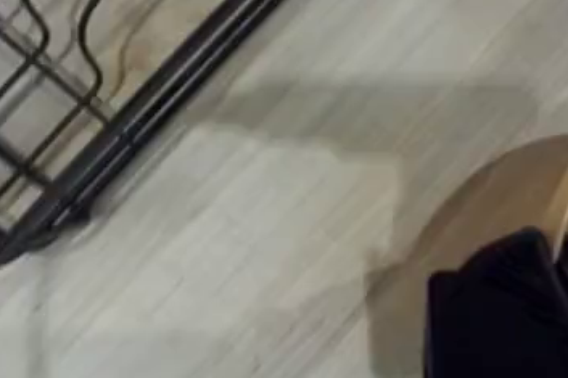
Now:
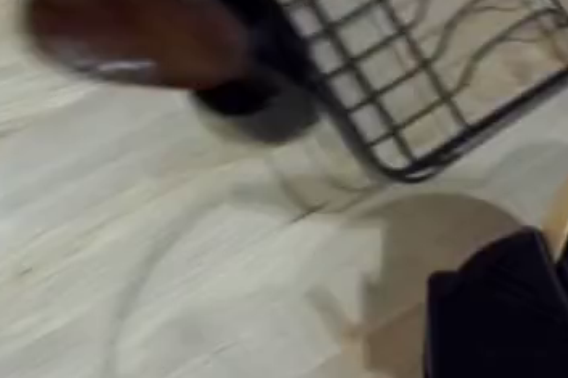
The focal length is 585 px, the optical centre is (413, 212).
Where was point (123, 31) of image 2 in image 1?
out of view
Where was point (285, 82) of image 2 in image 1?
out of view
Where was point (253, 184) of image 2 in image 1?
out of view
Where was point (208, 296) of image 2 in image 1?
out of view
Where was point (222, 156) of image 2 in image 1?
out of view
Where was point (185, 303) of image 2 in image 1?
out of view
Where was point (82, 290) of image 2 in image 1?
out of view
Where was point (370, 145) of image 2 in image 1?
out of view
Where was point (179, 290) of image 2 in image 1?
out of view
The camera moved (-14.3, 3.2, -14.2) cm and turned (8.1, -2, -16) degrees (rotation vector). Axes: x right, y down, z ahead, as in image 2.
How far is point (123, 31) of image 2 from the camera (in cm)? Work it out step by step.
In image 1: out of view, so can't triangulate
Depth by eye ≈ 16.8 cm
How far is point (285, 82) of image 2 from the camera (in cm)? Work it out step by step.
In image 1: out of view, so can't triangulate
Depth by eye ≈ 28.0 cm
